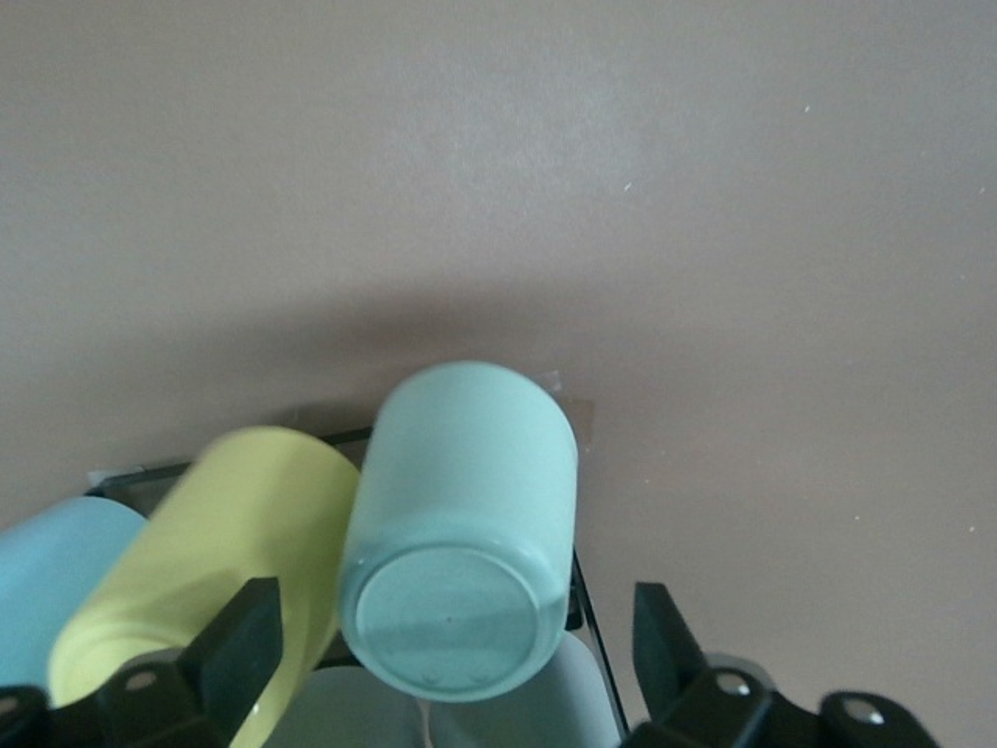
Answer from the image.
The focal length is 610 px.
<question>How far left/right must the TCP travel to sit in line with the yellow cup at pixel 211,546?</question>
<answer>Probably 0.072 metres left.</answer>
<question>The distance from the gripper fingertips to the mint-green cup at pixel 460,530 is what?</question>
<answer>Close to 0.024 metres.</answer>
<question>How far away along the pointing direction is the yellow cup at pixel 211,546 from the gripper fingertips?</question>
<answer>0.008 metres in the pointing direction.</answer>
